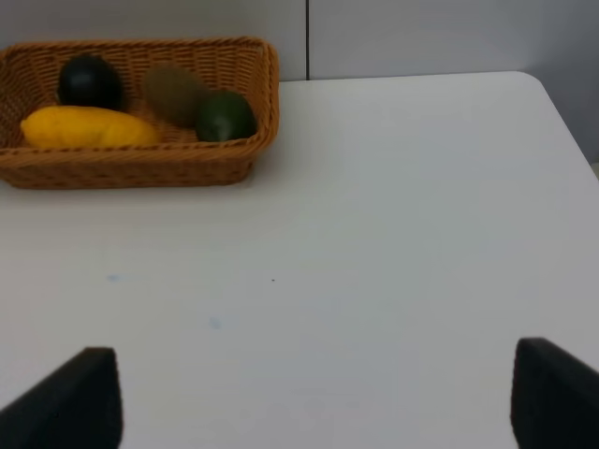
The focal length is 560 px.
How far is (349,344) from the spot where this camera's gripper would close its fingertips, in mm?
283

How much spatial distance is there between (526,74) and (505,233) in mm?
256

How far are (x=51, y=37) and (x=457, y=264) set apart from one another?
0.482 meters

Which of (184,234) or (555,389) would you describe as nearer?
(555,389)

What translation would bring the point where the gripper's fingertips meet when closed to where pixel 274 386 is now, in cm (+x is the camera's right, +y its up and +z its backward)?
(-2.1, -7.5, -25.6)

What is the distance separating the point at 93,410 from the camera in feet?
0.370

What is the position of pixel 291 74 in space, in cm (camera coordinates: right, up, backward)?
(-0.8, 17.4, -64.1)

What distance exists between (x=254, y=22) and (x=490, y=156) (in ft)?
0.918

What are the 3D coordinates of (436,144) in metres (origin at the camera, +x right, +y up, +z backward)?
(0.134, 0.081, -0.551)

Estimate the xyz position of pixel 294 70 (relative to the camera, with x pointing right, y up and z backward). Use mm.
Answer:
(-5, 177, -637)

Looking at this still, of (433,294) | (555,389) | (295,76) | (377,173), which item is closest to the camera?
(555,389)

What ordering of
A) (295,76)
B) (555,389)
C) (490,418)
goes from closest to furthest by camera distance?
(555,389)
(490,418)
(295,76)

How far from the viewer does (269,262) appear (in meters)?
0.452

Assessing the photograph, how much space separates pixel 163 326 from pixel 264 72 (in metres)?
0.267

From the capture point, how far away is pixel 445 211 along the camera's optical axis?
48.6cm

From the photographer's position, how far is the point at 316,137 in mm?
564

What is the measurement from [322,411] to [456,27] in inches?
17.08

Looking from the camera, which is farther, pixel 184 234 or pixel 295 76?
pixel 295 76

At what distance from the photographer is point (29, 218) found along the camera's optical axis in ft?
1.627

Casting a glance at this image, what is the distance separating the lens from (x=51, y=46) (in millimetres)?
597

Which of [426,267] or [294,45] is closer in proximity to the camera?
[426,267]

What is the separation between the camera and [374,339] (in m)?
0.398

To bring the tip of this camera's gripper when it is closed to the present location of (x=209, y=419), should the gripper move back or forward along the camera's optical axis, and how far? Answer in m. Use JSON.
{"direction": "forward", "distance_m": 0.242}

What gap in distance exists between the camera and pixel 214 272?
1.462 ft

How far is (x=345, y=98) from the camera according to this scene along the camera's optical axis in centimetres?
61.2

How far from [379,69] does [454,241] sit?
0.849ft

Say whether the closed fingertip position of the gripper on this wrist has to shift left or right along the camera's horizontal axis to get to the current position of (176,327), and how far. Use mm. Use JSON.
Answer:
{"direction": "left", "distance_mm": 94}
